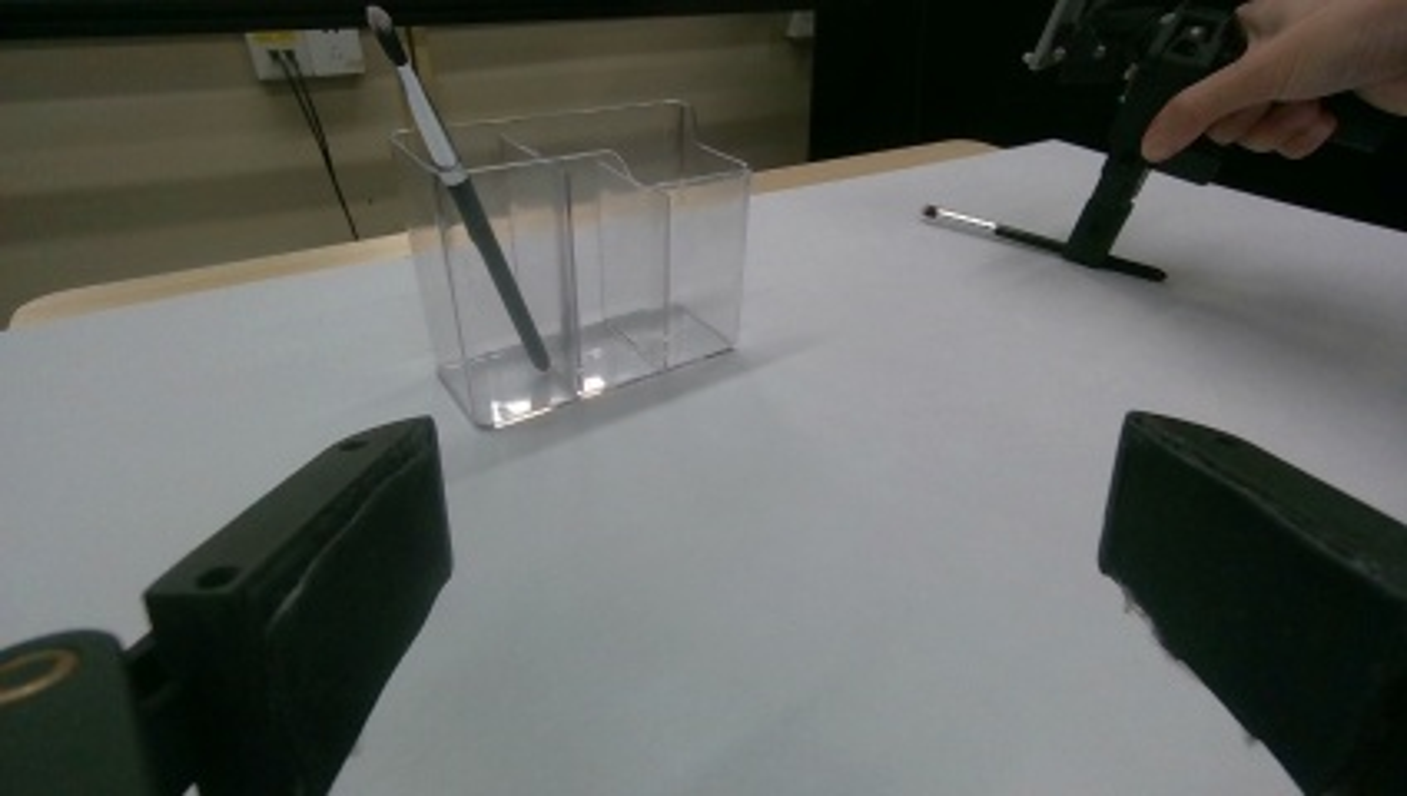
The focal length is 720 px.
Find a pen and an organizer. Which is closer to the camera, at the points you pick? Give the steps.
Pen: at (426, 121), depth: about 21.3 cm
Organizer: at (612, 200), depth: about 26.0 cm
Comparison: 21.3 < 26.0
Closer to the camera: pen
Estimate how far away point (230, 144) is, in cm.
121.4
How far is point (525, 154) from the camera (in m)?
0.271
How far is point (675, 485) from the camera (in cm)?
25.9
